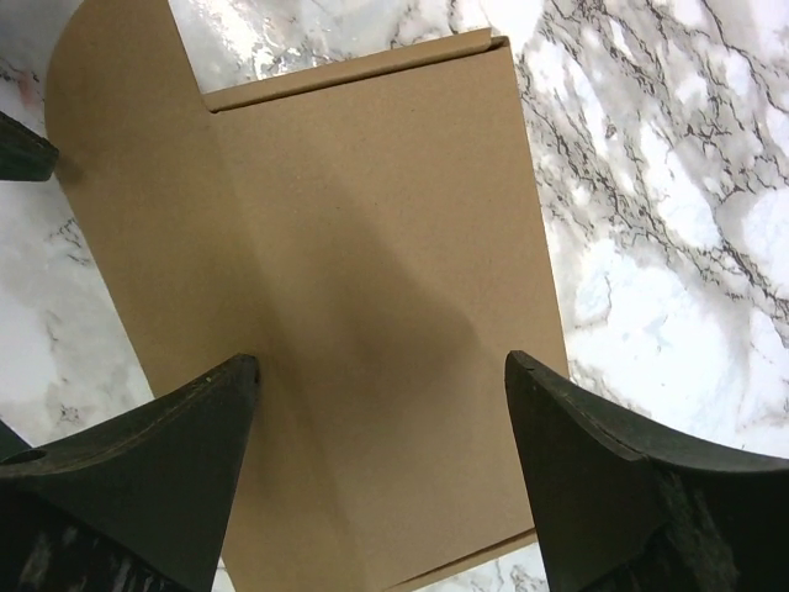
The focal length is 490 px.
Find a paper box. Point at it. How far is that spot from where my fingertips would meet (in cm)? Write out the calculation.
Where the fingertips would meet: pixel (378, 362), depth ≈ 14.9 cm
Paper box: pixel (370, 247), depth ≈ 15.1 cm
Forward = object depth − fingertip depth = 15.1 − 14.9 = 0.2 cm
Right of the fingertips ≈ -0.2 cm
Down from the fingertips ≈ -3.6 cm
Distance = √(forward² + right² + down²) = √(0.2² + (-0.2)² + (-3.6)²) = 3.6 cm
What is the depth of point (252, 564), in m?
0.17
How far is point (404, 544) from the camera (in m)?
0.17
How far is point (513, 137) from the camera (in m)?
0.16
